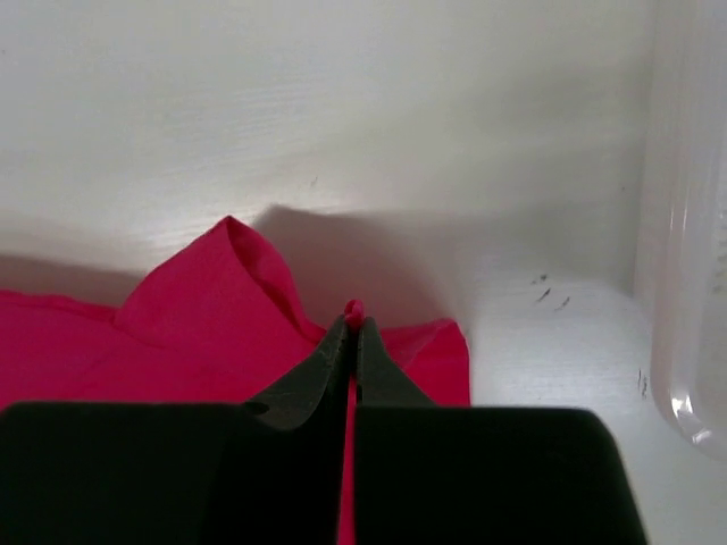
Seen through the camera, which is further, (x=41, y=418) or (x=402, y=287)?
(x=402, y=287)

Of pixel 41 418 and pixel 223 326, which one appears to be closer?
pixel 41 418

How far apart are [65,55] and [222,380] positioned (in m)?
0.23

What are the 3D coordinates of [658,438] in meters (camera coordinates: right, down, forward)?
(0.194, 0.116, 0.300)

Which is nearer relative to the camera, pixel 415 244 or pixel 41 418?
pixel 41 418

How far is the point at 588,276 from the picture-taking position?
0.28 meters

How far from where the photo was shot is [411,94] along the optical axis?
0.878ft

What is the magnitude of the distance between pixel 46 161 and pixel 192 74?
0.384ft

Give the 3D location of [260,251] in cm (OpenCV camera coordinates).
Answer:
(-7.1, -1.1, 28.0)

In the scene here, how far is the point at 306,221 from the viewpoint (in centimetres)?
28.8

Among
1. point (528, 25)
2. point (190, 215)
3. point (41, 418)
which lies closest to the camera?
point (41, 418)

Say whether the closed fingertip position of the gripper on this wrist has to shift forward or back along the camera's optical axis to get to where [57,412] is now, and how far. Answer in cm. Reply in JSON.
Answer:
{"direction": "back", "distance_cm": 11.5}

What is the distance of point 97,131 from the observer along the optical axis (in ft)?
0.94

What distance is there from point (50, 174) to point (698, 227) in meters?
0.41

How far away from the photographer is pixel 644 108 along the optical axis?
0.852ft

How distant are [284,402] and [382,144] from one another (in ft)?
0.72

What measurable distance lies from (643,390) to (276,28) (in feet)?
1.08

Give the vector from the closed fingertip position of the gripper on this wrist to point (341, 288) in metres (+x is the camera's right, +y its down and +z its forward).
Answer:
(-0.015, -0.006, 0.146)

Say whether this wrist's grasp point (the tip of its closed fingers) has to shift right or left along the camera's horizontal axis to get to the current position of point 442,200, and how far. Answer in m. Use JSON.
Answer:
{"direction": "right", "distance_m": 0.049}

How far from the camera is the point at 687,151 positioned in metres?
0.26

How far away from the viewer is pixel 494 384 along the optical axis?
301 millimetres

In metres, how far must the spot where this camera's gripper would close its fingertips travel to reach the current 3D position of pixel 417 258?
0.14

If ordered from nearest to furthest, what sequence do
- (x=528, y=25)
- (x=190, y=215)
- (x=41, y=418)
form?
(x=41, y=418) → (x=528, y=25) → (x=190, y=215)

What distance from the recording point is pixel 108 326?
0.31m

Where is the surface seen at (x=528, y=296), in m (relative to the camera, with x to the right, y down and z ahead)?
(0.100, 0.018, 0.287)

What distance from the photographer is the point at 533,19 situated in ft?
0.84

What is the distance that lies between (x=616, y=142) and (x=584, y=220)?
0.162ft
